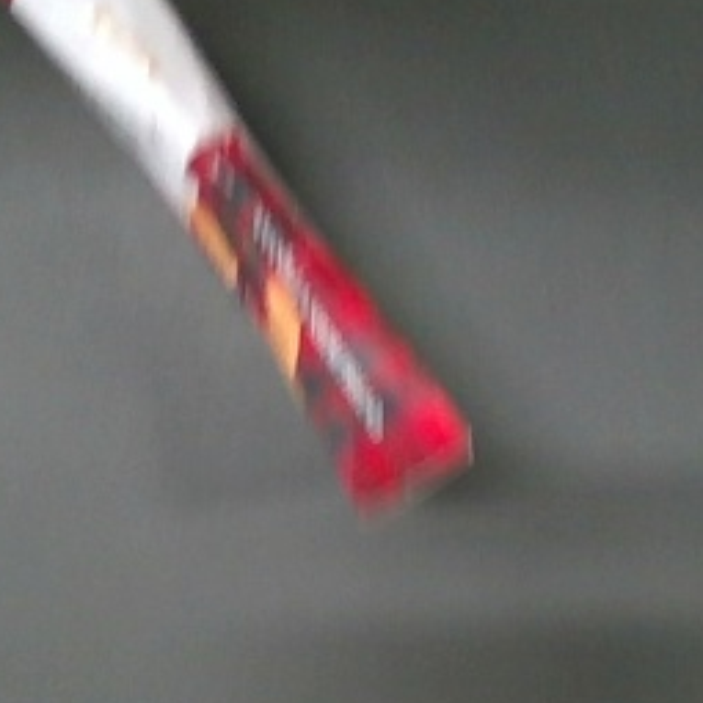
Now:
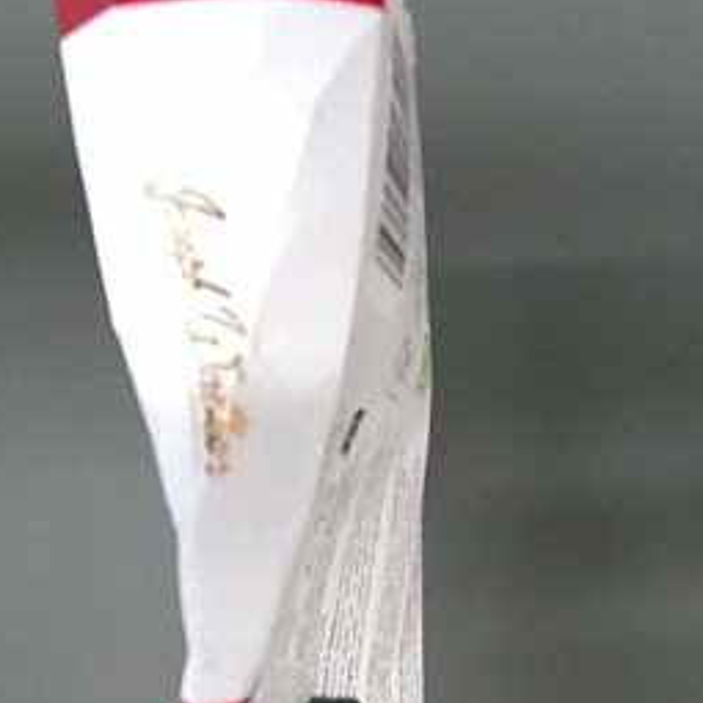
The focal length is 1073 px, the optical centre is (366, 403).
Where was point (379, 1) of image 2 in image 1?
moved
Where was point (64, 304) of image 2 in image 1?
[518, 78]
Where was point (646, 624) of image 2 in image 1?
out of view
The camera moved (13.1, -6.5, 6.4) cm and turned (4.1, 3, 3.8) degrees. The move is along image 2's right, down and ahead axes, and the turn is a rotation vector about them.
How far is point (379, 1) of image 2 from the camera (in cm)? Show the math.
Same point in image 1: it moved, so can't triangulate
Estimated depth ≈ 11.2 cm
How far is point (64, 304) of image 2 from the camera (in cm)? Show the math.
Same point in image 1: (518, 78)
Lens distortion: small
With the camera's turn undone = (518, 78) rotated by (-4.1, -3, -3.8) degrees = (440, 154)
Shift in x = 440 - 64 = 376 px
Pixels from centre = 440 - 366 = 74 px
Depth = (focal length · move right - pixels from centre · move ahead) / shift = (1073 · 13.1 - 74 · 6.4) / 376 = (14056.3 - 473.6) / 376 = 13582.7 / 376 = 36.1 cm
